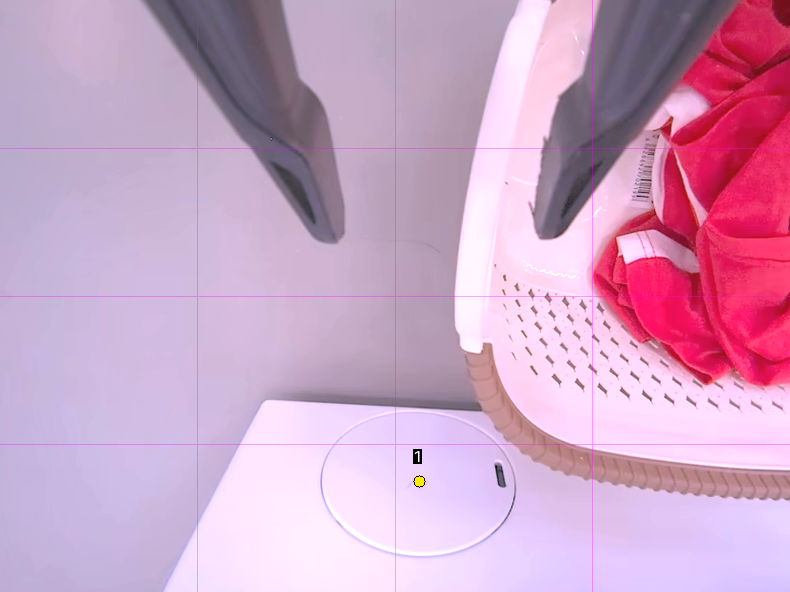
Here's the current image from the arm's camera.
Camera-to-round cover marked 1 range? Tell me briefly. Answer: Its depth is about 28.4 cm.
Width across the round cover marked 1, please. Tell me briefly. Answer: Probably around 11.6 cm.
